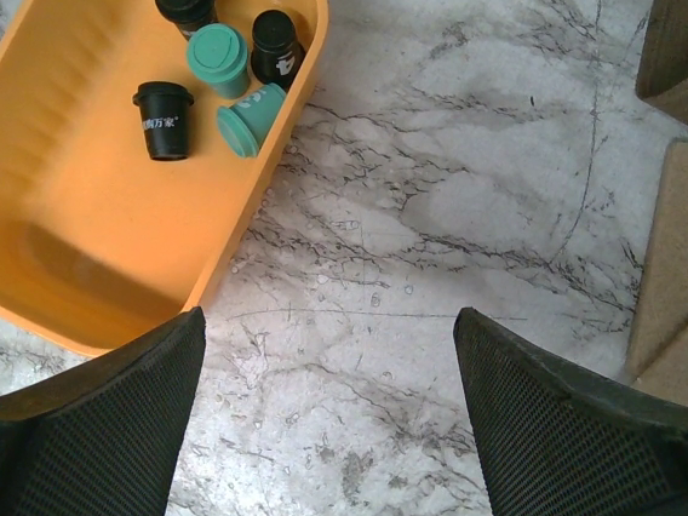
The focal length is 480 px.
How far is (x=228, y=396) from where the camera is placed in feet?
0.973

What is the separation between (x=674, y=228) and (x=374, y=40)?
22.4 cm

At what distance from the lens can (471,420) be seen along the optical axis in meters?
0.131

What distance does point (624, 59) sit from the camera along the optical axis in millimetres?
314

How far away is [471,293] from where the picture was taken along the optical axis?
300 millimetres

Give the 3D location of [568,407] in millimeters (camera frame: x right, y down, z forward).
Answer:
(36, 24, 76)

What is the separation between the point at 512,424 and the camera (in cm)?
10.0

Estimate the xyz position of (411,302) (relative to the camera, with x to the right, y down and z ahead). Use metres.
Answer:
(0.042, 0.028, 0.300)

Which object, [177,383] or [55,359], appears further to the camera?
[55,359]

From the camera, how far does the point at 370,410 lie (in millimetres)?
293

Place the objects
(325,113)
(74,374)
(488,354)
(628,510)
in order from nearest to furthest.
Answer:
(628,510) → (74,374) → (488,354) → (325,113)

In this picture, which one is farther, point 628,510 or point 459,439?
point 459,439

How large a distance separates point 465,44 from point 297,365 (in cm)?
23.8

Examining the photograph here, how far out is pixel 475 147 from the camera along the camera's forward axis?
1.018 feet

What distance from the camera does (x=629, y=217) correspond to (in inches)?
11.89

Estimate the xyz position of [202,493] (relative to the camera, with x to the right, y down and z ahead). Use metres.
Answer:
(-0.088, 0.147, 0.290)

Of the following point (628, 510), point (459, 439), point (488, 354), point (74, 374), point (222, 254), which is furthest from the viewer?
point (459, 439)

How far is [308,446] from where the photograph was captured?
0.292 metres

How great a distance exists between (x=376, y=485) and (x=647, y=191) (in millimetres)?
251

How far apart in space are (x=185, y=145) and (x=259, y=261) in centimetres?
8.5

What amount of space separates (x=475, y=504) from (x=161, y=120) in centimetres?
29.9

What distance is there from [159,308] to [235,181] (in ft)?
0.311

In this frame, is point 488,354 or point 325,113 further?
point 325,113
